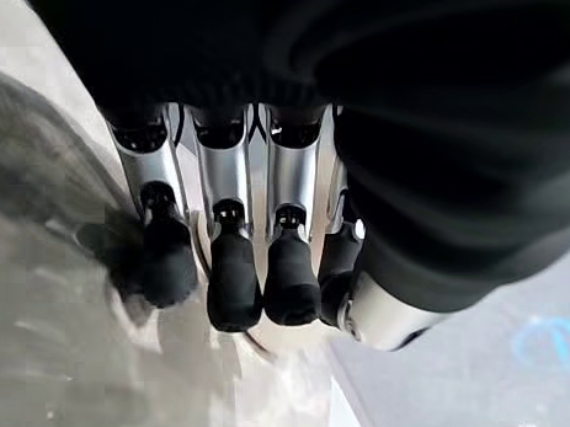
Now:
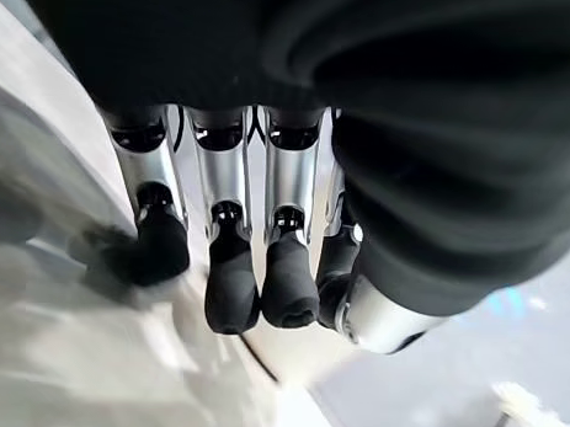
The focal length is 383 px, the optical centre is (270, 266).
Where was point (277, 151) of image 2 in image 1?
on the gripper
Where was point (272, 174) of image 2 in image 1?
on the gripper
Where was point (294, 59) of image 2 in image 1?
on the gripper
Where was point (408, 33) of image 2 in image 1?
on the gripper
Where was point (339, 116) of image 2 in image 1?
on the gripper
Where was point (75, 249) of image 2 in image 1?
on the gripper
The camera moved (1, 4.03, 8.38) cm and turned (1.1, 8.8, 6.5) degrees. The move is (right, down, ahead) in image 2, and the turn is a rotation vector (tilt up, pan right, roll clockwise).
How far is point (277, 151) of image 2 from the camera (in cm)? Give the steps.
Same point in image 1: it moves with the camera, so can't triangulate
Depth by eye: about 10.4 cm
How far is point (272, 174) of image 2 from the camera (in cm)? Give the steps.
Same point in image 1: it moves with the camera, so can't triangulate
Depth by eye: about 11.8 cm
